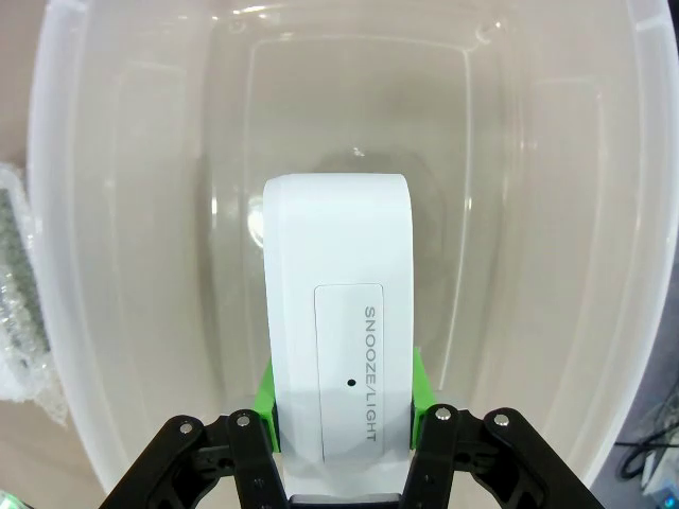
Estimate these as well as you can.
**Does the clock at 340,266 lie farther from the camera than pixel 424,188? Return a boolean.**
false

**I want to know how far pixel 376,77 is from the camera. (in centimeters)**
~17.9 centimeters

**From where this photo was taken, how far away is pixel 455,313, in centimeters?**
~20.9 centimeters

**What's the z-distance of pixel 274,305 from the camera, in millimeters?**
~110 millimeters

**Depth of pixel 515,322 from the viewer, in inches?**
~7.9 inches

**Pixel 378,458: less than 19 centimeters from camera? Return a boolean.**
true

